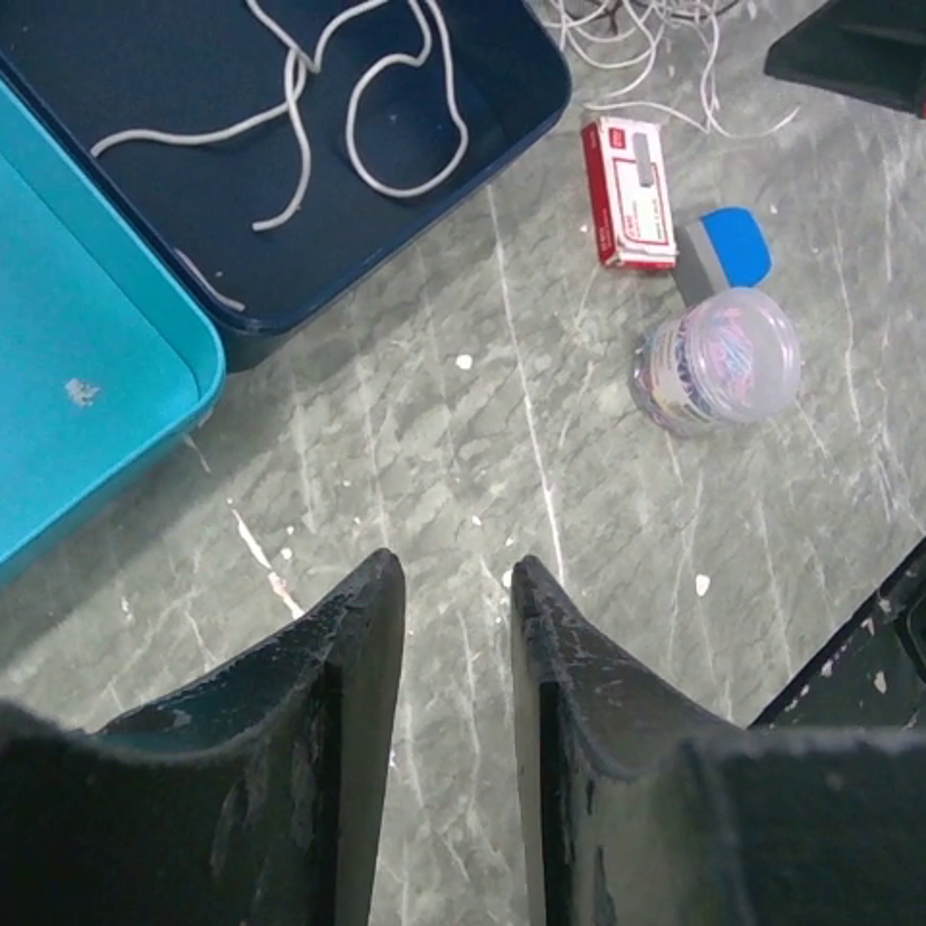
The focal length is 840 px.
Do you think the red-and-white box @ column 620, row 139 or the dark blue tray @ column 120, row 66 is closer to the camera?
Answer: The dark blue tray, I think.
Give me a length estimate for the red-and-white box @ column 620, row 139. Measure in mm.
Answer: Looks like 75 mm.
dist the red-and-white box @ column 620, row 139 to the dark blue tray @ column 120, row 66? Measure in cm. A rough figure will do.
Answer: Roughly 22 cm in a straight line.
